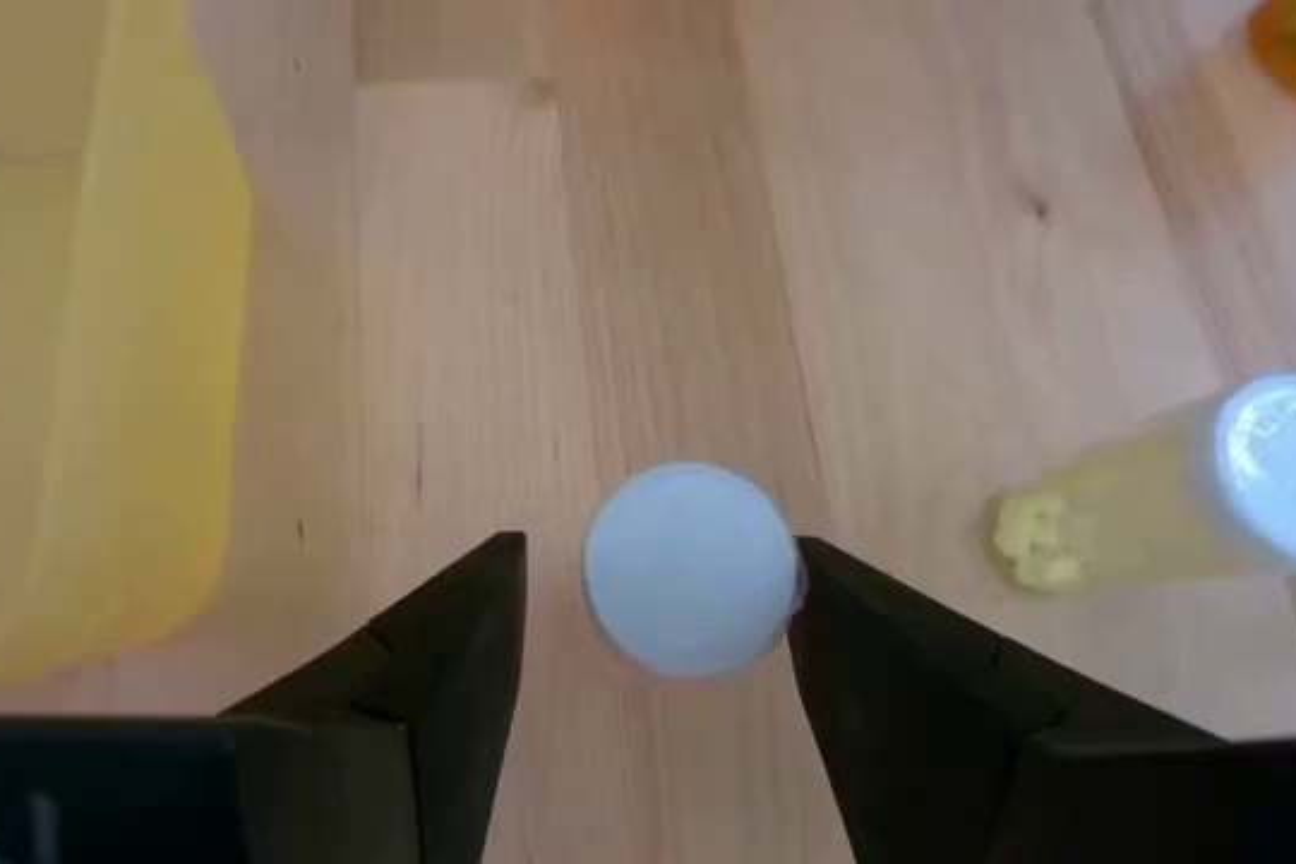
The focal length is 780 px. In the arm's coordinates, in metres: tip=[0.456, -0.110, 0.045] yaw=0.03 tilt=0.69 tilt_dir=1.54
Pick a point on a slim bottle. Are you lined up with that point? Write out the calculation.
Slim bottle: pixel (1182, 500)
Spot straight below the gripper: (659, 575)
Error right in the image ≈ 0.073 m
Error up in the image ≈ 0.010 m
Image right, in the arm's axes = (cos(yaw), sin(yaw)) = (cos(0.03), sin(0.03)) = (1.000, 0.030)
Image up, in the arm's axes = (-sin(yaw), cos(yaw)) = (-0.030, 1.000)
Move = error right × image right + error up × image up = 0.073 × (1.000, 0.030) + 0.010 × (-0.030, 1.000) = (0.073, 0.012) m
Target = tip + move = (0.456, -0.110) + (0.073, 0.012) = (0.529, -0.098) m
Length of the move = √(0.073² + 0.012²) = 0.074 m
Lined up (within 0.02 m)? 0.074 ≥ 0.02, so no
